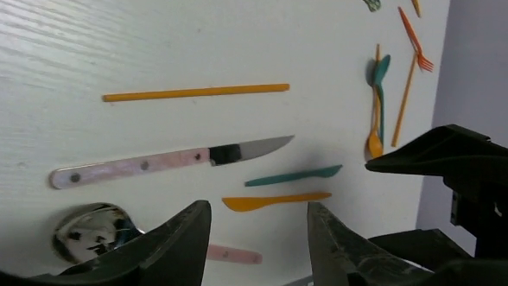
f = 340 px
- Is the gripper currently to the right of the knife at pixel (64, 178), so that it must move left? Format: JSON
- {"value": true}
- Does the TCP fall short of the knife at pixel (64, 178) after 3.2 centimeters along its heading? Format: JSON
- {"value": true}
